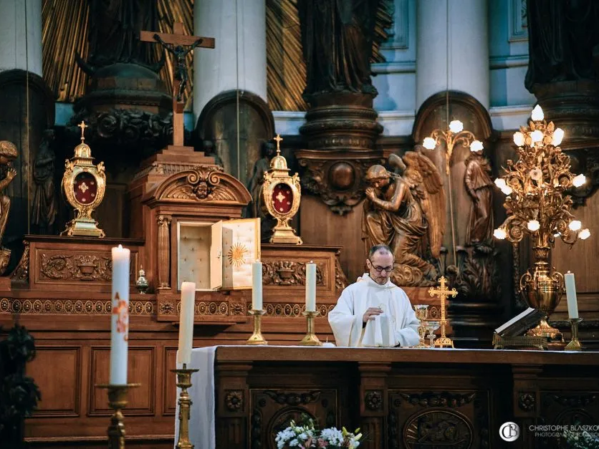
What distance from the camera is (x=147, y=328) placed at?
11.6 m

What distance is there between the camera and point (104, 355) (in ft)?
37.7

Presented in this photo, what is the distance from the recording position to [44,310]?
448 inches

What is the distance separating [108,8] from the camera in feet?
44.8

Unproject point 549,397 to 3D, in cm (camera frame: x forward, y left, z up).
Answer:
(819, -171, -118)

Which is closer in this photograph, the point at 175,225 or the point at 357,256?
the point at 175,225

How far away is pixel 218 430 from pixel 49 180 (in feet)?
21.4

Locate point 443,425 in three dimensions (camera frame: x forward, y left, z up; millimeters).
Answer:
(7934, -960, -1338)

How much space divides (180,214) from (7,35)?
127 inches

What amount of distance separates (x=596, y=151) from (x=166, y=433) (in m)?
6.02

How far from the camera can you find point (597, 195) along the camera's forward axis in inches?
553

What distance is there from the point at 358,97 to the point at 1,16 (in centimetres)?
432

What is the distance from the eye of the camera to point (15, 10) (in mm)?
13475

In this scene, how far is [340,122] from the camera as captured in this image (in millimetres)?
14332

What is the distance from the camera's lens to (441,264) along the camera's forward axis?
549 inches

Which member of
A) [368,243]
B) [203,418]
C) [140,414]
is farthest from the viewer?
[368,243]

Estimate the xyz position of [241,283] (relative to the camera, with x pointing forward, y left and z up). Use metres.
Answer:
(11.76, 0.57, -0.58)

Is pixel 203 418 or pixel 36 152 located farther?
pixel 36 152

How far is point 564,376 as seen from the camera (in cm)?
823

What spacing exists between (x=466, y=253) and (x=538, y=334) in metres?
4.34

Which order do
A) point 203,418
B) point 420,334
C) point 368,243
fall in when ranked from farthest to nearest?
point 368,243 > point 420,334 > point 203,418

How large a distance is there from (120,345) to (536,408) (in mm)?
3724

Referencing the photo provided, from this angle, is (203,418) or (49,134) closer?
(203,418)
